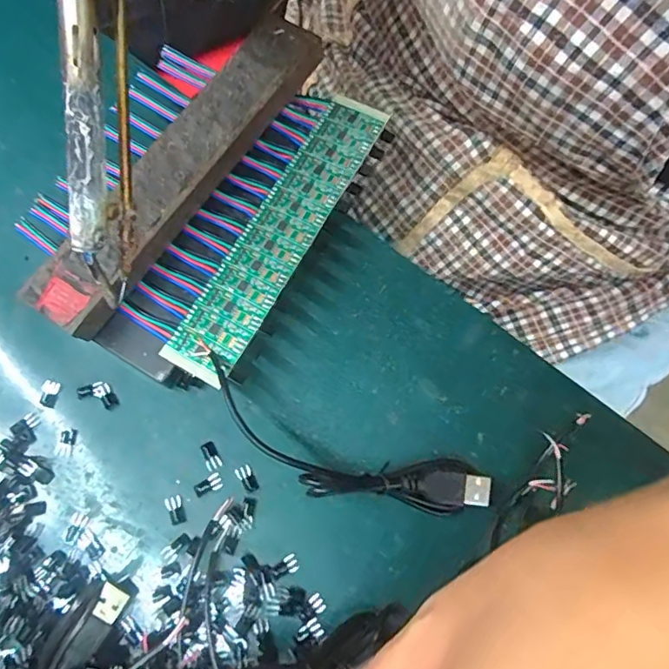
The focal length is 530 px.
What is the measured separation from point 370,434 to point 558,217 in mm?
157

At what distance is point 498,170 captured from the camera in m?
0.30

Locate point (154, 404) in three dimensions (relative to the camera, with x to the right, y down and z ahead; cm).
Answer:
(-8.3, 3.2, 24.2)

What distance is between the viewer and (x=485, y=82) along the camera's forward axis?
22.9 cm

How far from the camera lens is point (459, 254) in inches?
12.67

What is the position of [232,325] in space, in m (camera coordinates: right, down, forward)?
(-0.046, -0.004, 0.237)

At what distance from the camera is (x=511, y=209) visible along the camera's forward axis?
293mm

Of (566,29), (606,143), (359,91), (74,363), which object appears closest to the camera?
(566,29)

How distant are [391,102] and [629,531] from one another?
253mm

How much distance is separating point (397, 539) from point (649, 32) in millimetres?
210

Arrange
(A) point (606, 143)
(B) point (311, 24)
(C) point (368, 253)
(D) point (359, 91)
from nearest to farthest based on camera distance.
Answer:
(A) point (606, 143) → (C) point (368, 253) → (D) point (359, 91) → (B) point (311, 24)

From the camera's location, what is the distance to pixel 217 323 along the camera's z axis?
0.24m

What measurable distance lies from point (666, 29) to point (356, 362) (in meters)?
0.17

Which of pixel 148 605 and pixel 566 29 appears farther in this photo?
pixel 148 605

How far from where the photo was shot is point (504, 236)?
1.020 ft

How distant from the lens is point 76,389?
0.24 meters

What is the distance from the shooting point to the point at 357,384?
0.25 metres

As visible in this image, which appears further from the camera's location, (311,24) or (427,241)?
(311,24)

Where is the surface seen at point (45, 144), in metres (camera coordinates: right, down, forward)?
(-0.162, -0.106, 0.279)

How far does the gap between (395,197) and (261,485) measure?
193mm

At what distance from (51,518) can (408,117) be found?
277mm

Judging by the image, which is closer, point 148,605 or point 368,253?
point 148,605

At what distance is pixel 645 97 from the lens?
185 millimetres
